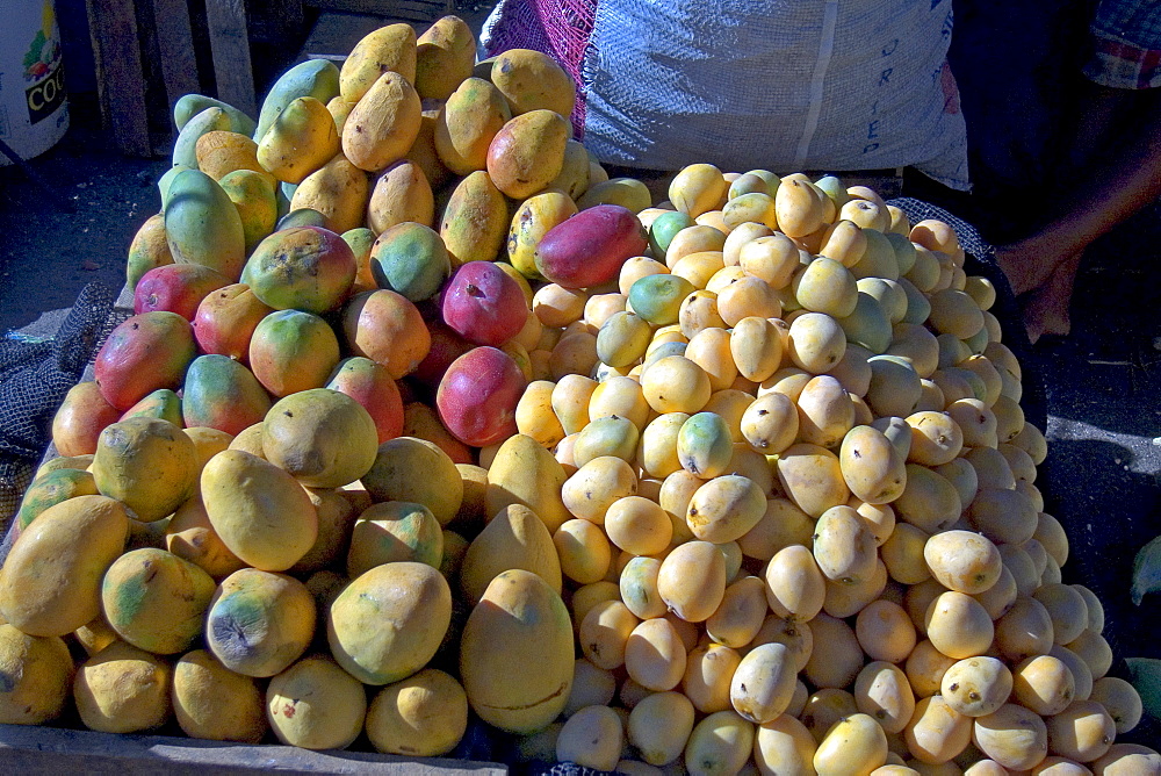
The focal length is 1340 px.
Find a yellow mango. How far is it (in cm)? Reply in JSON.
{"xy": [520, 644], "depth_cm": 98.8}
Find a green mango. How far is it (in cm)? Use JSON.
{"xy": [204, 224], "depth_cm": 119.6}
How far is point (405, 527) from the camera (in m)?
1.00
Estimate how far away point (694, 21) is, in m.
1.43
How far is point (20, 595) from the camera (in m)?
0.96
